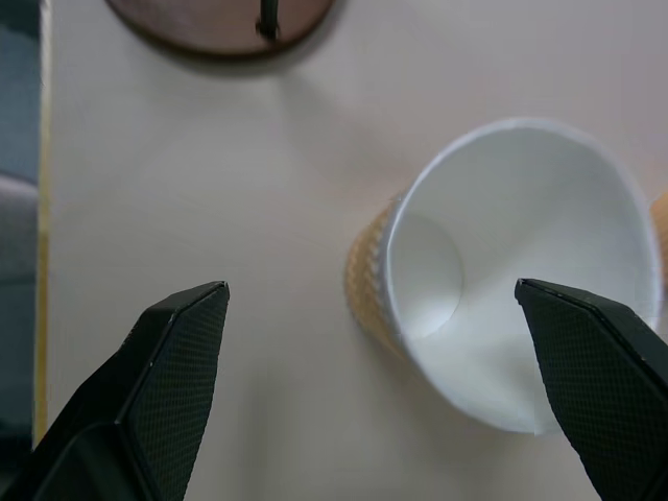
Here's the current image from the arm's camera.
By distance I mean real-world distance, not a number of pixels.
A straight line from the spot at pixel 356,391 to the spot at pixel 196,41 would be 6.2 inches long.
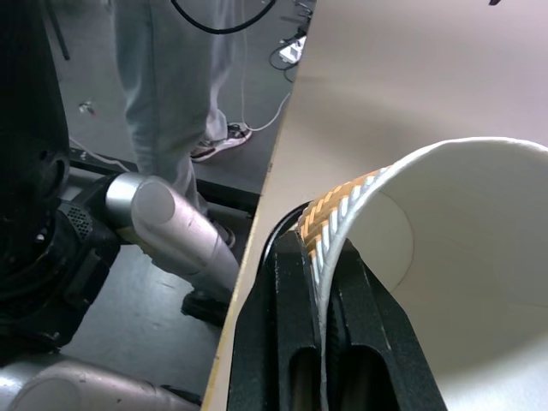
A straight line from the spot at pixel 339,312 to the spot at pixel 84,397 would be 14.9 inches long.
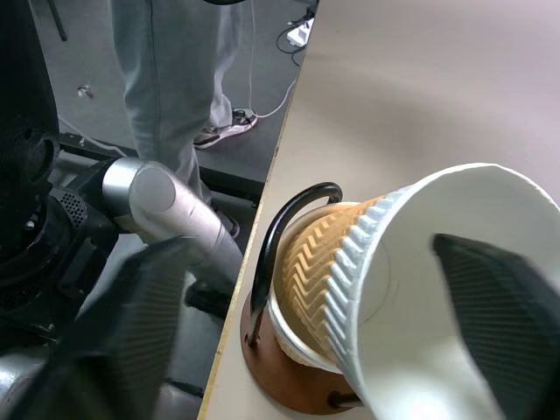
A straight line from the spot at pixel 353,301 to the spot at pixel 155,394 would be 2.0 inches long.
